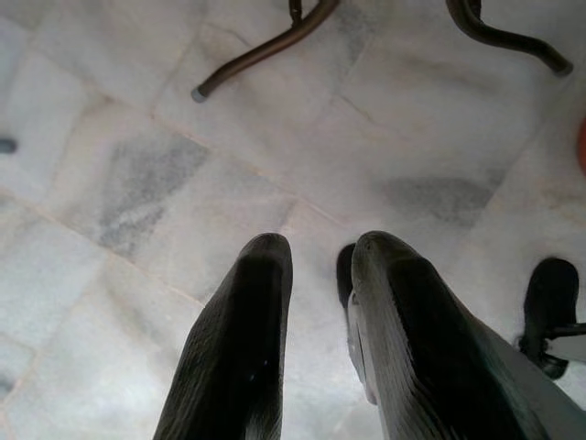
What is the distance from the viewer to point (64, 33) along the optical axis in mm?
746

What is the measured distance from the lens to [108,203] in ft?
2.260

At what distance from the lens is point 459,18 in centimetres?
45.9

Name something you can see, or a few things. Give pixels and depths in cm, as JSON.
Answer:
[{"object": "tiled floor", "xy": [118, 184], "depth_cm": 68.9}]

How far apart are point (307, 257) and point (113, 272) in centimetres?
36.0

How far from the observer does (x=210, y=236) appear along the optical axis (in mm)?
672

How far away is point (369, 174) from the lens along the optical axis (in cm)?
65.7

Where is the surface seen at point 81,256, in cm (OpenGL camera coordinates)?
(-40.1, -6.9, -69.0)

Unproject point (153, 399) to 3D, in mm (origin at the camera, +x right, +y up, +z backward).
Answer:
(-261, -326, -671)

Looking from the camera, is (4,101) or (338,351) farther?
(4,101)

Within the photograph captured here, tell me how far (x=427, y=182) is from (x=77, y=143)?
0.650 metres

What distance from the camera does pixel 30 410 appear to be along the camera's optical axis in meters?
0.690

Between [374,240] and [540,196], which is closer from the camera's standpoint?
[374,240]

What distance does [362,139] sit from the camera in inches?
25.98

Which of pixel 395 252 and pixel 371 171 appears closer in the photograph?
pixel 395 252

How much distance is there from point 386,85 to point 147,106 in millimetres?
440

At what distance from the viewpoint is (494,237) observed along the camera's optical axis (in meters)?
0.642

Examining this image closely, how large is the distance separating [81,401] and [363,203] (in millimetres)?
631
